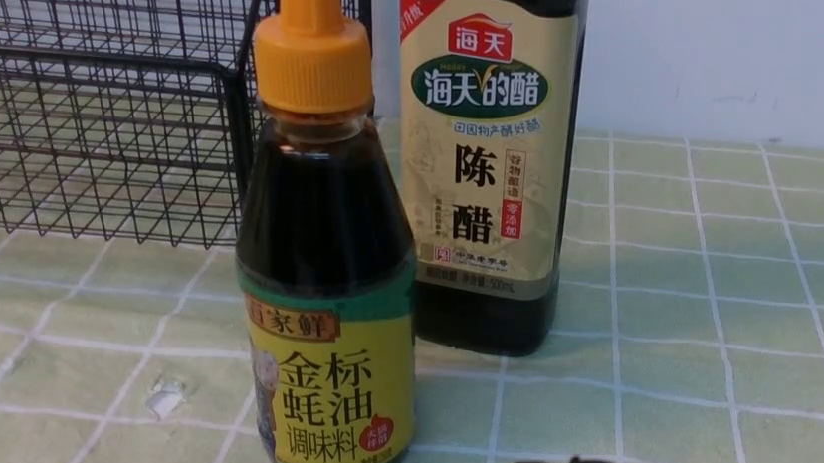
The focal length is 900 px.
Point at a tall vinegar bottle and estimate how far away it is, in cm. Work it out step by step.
Position in the image: (486, 139)
Opposite edges: (401, 137), (572, 137)
Size in pixels = 572 − 401 = 171 px
Real size ≈ 6.5 cm
Distance from the camera = focal length × real size / size in pixels = 900 × 6.5 / 171 = 34.2 cm
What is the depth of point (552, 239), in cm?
36.3
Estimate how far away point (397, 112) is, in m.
0.585
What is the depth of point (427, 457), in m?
0.341
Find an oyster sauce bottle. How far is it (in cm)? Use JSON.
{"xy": [326, 299], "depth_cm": 27.7}
